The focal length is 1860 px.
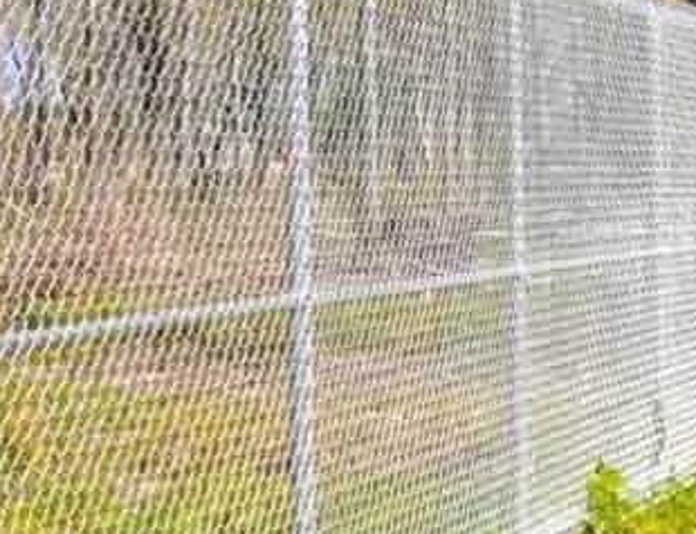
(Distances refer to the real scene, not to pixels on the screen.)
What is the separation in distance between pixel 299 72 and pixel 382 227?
27.8 inches

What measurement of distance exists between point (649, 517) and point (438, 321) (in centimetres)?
210

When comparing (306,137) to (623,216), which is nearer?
(306,137)

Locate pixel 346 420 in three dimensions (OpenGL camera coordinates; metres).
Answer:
(0.00, -0.45, -5.46)

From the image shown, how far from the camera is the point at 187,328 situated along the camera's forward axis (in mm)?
4569

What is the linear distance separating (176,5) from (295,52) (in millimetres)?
545

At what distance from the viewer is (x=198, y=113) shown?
4624 millimetres

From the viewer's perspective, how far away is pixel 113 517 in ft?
15.9

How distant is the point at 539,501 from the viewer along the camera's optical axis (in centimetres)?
688

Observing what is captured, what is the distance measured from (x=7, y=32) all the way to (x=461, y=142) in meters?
2.57

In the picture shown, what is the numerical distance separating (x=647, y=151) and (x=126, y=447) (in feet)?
12.8

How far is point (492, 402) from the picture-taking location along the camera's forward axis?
21.2 feet

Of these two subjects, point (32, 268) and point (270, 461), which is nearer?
point (32, 268)

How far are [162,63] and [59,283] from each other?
2.22ft

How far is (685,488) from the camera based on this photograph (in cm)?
842

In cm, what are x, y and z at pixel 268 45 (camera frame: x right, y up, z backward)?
(-21, 59, -494)

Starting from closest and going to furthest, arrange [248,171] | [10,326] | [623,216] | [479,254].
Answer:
[10,326]
[248,171]
[479,254]
[623,216]

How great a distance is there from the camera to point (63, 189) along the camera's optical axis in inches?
162

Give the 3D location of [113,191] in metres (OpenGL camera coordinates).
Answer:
(-0.54, 0.17, -4.30)

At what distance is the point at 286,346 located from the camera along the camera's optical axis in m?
5.02

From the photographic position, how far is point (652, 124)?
26.8 ft

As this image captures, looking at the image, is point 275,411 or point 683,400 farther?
point 683,400

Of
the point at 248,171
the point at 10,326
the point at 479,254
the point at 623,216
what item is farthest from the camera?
the point at 623,216
